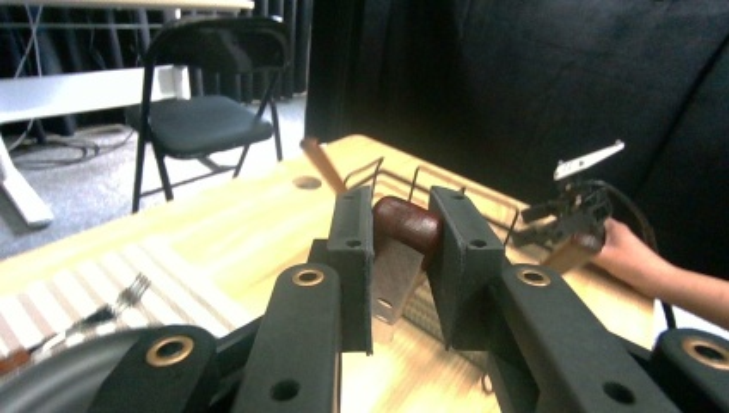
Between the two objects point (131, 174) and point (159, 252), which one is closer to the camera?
point (159, 252)

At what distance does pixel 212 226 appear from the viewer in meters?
0.502

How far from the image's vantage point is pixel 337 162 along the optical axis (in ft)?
2.337

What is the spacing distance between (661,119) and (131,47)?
2.408 m

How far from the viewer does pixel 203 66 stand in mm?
1019

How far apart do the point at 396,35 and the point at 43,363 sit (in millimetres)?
1604

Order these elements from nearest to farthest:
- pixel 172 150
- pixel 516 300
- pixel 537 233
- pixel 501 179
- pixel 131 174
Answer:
pixel 516 300 → pixel 537 233 → pixel 172 150 → pixel 501 179 → pixel 131 174

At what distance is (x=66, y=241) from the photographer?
44.1cm

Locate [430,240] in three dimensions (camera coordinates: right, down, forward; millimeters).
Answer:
(17, 9, 94)

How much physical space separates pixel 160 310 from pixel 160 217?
170 millimetres

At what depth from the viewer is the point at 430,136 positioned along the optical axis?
1628 millimetres

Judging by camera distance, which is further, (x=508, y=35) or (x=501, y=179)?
(x=501, y=179)

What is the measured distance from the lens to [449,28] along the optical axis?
1.431 metres

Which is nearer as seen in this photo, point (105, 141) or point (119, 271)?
point (119, 271)

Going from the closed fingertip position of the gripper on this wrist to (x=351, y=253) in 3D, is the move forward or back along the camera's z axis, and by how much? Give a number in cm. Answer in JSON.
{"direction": "back", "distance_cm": 3.7}

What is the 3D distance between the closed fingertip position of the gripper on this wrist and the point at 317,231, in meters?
0.417

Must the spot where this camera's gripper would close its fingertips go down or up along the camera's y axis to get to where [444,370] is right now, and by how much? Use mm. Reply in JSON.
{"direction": "down", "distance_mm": 153}

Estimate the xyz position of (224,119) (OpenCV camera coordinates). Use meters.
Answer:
(-0.462, -0.288, 1.241)

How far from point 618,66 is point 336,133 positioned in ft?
3.601

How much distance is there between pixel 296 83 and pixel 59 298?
2709 millimetres

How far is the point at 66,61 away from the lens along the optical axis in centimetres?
181.2

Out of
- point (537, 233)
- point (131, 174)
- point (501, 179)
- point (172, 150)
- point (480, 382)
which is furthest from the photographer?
point (131, 174)

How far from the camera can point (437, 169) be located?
747mm

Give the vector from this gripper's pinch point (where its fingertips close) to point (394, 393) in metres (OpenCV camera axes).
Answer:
(0.018, 0.162, 0.222)

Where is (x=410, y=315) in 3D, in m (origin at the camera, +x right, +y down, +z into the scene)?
(0.052, 0.122, 0.412)

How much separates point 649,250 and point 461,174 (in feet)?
3.655

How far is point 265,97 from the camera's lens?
4.325 feet
